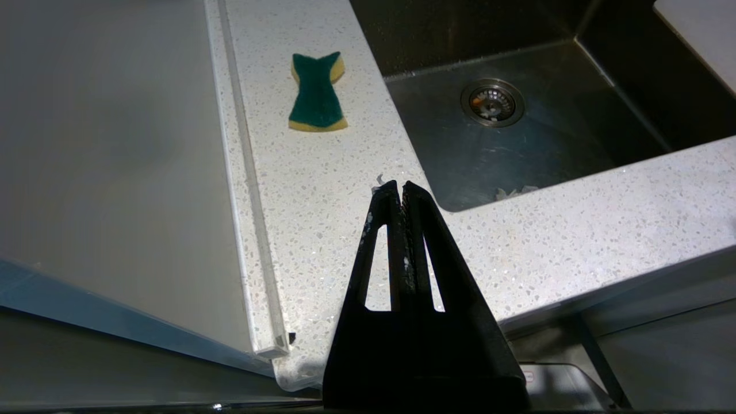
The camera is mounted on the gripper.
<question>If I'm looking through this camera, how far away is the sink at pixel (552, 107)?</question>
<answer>around 57.0 cm</answer>
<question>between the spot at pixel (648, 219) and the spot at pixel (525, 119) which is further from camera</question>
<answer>the spot at pixel (525, 119)</answer>
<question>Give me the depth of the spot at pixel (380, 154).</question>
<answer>around 36.6 cm</answer>
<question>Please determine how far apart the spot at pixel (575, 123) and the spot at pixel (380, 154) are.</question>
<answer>around 36.1 cm</answer>
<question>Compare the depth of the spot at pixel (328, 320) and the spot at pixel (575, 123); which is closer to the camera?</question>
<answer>the spot at pixel (328, 320)</answer>
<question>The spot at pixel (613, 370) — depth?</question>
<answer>around 93.0 cm</answer>
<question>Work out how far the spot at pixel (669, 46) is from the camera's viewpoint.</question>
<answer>around 48.5 cm</answer>
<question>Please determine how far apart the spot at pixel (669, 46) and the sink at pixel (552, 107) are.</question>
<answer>around 15.2 cm</answer>
